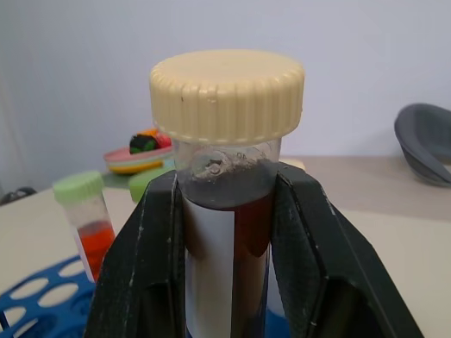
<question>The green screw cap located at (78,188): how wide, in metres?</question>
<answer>0.032 m</answer>
